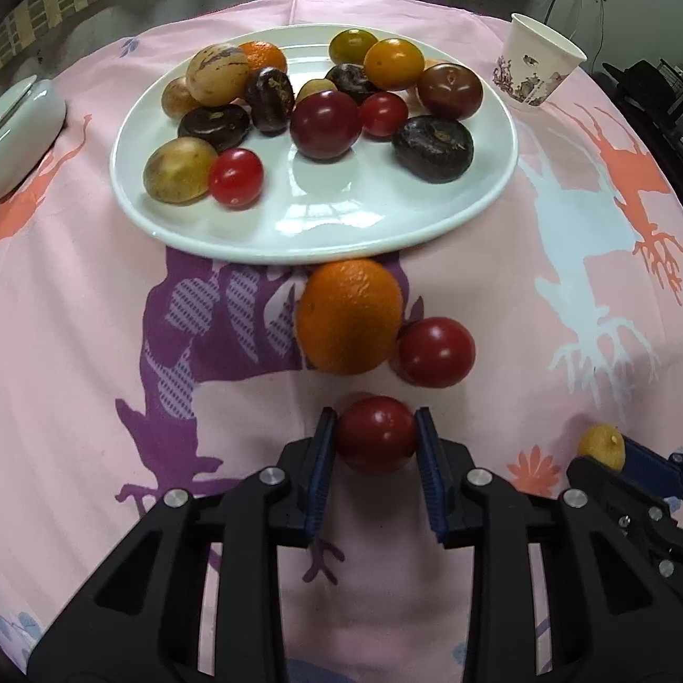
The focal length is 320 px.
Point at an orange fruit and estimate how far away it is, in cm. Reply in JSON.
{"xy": [349, 316], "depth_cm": 11.0}
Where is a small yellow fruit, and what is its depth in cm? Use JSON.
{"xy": [603, 442], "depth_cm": 11.4}
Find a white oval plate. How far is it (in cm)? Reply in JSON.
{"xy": [361, 205], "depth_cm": 15.7}
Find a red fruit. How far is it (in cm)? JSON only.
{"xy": [375, 432], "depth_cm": 10.4}
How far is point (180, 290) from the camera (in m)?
0.134
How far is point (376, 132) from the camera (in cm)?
16.1
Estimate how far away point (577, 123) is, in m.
0.222
